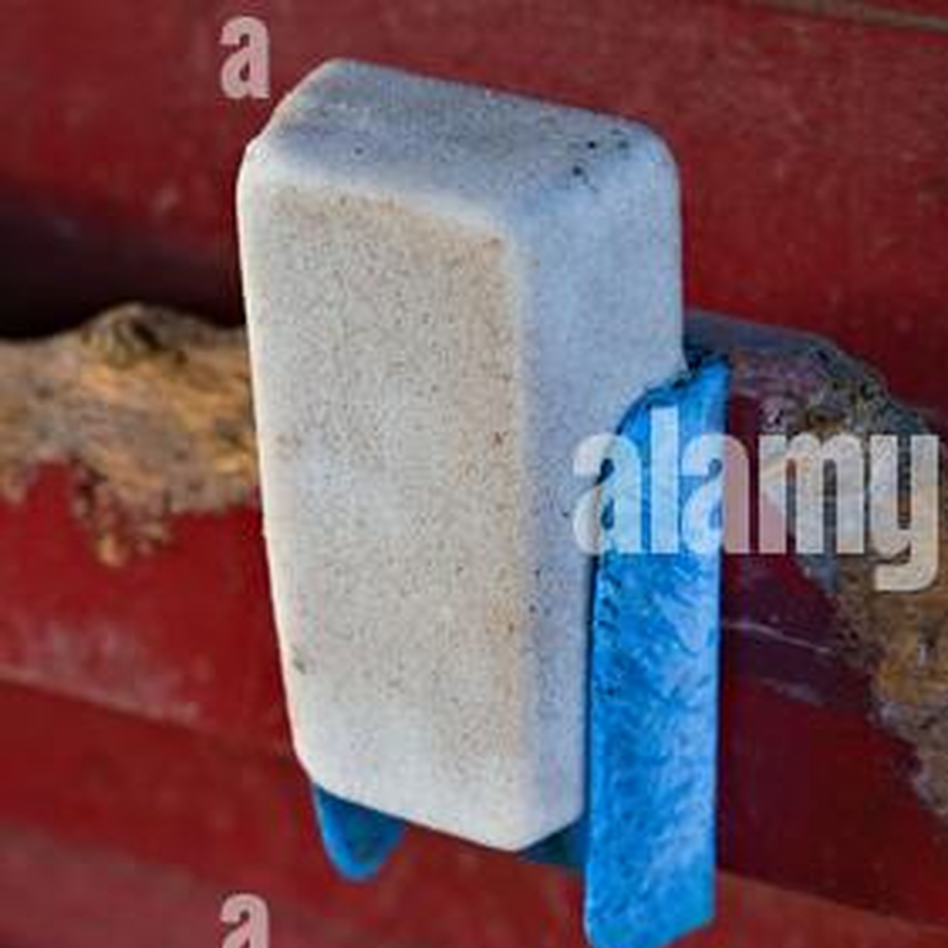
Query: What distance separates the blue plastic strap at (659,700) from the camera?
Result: 1.066 metres.
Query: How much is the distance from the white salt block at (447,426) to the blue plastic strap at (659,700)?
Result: 0.107 metres.
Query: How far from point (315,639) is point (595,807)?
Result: 0.089 metres.
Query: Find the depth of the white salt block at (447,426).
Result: 1.009 metres.
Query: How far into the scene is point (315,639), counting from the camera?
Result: 1.069 metres.
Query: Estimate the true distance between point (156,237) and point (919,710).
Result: 0.302 metres.
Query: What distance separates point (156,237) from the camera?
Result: 1.228 metres.
